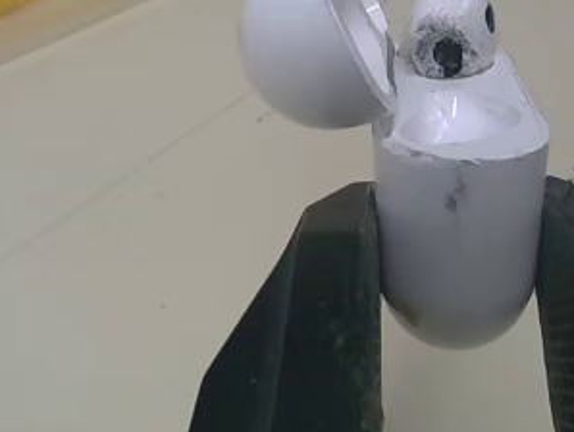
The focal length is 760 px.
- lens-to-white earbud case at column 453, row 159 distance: 2.9in
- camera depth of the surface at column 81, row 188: 12.1in
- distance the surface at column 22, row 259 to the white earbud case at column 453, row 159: 8.9in
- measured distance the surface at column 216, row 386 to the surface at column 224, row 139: 10.3in
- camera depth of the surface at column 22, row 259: 10.8in
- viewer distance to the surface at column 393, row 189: 3.2in
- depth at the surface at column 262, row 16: 3.2in
